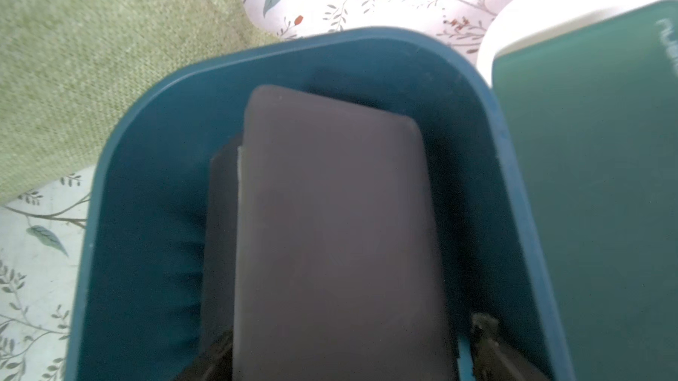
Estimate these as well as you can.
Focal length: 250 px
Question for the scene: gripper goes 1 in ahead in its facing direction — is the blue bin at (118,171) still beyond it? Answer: yes
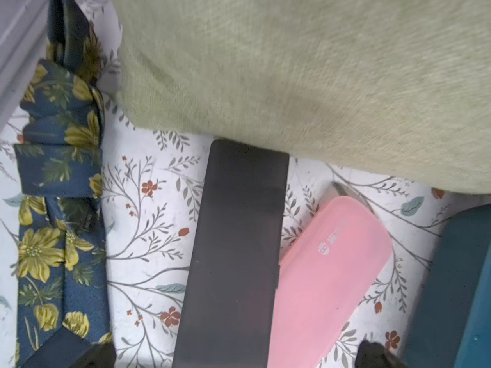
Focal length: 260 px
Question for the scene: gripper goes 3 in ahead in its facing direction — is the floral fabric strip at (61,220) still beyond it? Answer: yes
